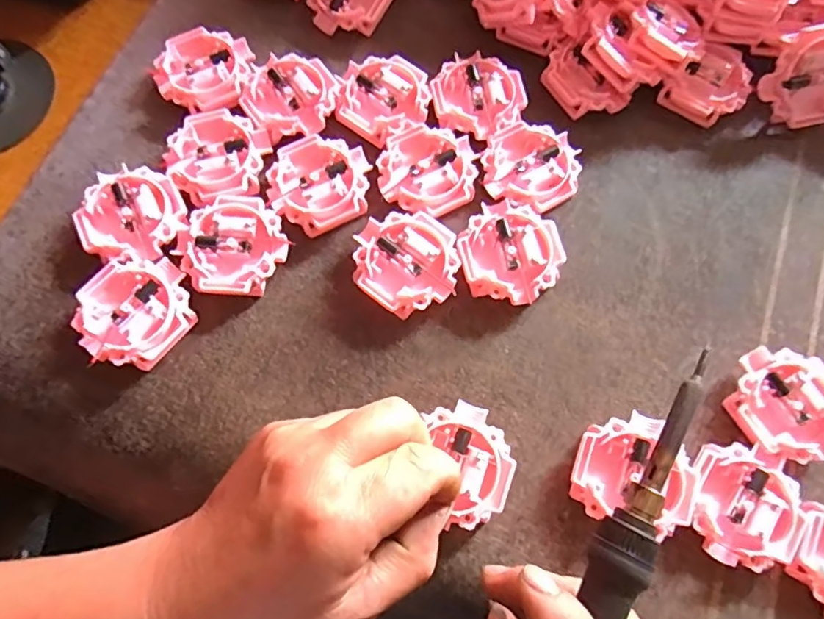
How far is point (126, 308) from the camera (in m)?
0.26
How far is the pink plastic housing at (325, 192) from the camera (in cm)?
29.3
